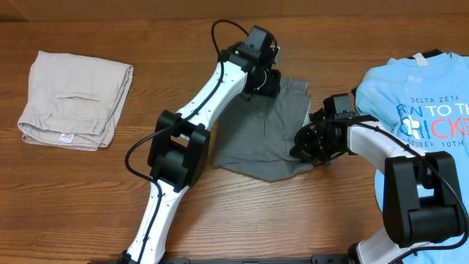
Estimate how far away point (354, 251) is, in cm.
70.0
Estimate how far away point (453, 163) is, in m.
0.475
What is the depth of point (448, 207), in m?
0.470
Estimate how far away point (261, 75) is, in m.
0.805
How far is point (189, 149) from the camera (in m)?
0.558
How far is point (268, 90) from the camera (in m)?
0.842
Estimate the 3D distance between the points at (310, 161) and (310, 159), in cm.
1.3
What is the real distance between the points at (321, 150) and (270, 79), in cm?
21.6
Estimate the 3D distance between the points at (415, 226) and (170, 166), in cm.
38.8
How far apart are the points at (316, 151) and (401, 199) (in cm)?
35.6
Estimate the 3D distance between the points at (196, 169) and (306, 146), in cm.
35.0
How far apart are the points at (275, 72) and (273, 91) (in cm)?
4.9
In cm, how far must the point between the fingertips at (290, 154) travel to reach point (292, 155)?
2.2
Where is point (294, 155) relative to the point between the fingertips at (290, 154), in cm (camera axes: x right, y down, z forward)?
0.6, 0.2, -3.6
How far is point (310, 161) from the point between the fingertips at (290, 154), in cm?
8.2
